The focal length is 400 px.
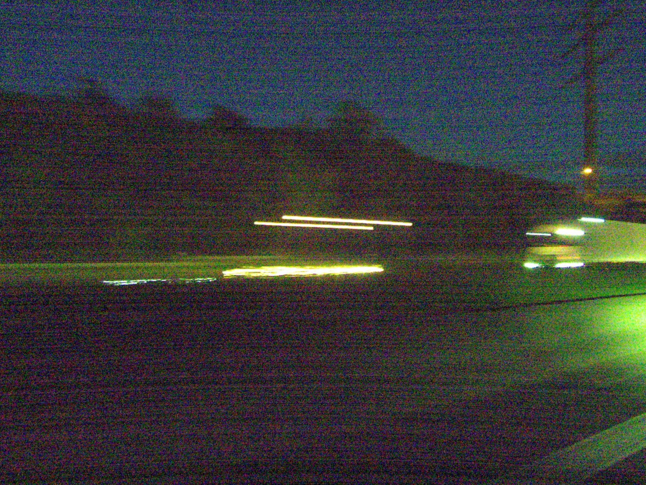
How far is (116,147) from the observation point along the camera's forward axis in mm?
38930

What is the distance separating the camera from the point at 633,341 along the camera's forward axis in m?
5.87

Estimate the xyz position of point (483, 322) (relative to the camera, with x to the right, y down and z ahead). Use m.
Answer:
(1.71, 0.82, 4.29)

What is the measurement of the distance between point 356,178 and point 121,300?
3763 centimetres

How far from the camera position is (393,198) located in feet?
134

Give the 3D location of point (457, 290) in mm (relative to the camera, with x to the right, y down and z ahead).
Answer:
(1504, 521, 4489)

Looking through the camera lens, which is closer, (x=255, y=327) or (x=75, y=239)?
(x=255, y=327)

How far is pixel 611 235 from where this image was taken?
29.5m

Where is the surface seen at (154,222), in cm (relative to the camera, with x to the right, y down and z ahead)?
(-1003, -111, 2342)

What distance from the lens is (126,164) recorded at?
33.3m

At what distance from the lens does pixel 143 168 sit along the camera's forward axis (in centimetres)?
2931

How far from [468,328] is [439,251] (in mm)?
6547

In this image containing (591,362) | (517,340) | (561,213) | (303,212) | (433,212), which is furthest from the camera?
(561,213)

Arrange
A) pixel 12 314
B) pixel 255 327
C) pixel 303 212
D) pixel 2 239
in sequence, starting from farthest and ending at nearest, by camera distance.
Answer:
pixel 303 212 → pixel 2 239 → pixel 255 327 → pixel 12 314

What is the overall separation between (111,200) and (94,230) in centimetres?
186

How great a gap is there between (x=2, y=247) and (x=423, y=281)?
23089mm

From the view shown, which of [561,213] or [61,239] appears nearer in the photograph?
[61,239]

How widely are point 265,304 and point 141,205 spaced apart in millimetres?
23561

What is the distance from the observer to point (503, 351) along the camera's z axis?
14.6 ft

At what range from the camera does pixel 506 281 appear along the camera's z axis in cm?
520

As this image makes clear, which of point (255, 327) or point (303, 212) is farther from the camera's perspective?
point (303, 212)

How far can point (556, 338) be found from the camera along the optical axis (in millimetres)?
4986

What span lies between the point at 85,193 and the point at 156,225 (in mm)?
4705
